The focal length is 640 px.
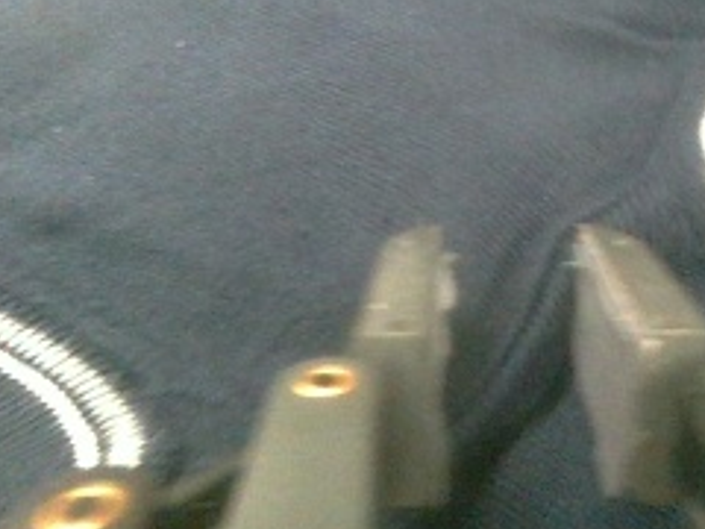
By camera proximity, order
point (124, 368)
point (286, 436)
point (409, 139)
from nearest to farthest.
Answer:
point (286, 436), point (124, 368), point (409, 139)

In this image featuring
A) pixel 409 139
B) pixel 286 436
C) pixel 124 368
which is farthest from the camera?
pixel 409 139

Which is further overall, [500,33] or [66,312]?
[500,33]

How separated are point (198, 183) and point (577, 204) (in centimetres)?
9.9

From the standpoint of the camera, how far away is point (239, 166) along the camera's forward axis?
177mm

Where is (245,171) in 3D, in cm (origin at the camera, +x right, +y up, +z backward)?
(-2.8, 2.5, -17.6)

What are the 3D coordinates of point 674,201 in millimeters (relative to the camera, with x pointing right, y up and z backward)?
(82, 16, -153)

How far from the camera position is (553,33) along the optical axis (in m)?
0.192

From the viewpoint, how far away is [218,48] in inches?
7.77

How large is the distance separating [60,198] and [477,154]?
0.108m

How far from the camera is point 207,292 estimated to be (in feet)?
0.507

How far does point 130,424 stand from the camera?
12.4cm

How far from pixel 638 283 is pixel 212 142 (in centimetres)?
12.9

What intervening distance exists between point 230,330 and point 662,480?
94 mm

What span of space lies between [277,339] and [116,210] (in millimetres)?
63

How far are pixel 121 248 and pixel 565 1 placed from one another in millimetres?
152

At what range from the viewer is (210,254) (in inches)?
6.44

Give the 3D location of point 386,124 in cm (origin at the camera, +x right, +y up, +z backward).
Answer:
(1.0, 3.9, -17.7)

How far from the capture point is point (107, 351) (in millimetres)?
141

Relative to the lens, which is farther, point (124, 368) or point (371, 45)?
point (371, 45)

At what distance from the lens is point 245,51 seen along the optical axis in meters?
0.196

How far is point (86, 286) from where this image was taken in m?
0.156

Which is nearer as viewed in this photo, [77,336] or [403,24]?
[77,336]
